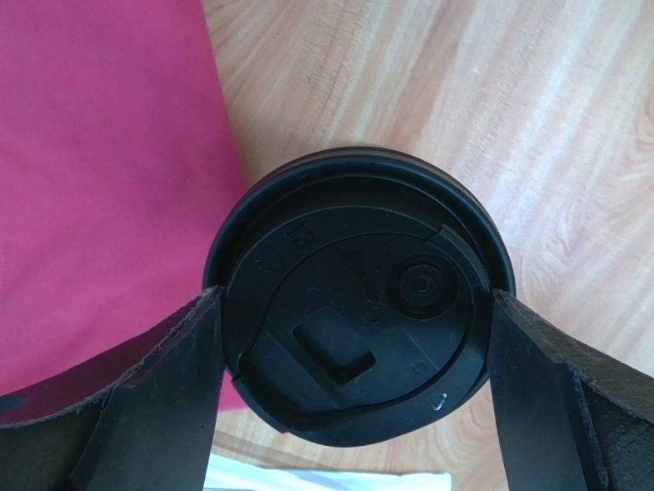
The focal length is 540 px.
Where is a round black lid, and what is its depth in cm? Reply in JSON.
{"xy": [360, 262], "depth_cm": 13.4}
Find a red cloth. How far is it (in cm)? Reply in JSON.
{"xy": [27, 122], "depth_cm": 21.1}
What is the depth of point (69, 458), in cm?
6.7
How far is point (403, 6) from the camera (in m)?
0.21
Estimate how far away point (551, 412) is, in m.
0.10
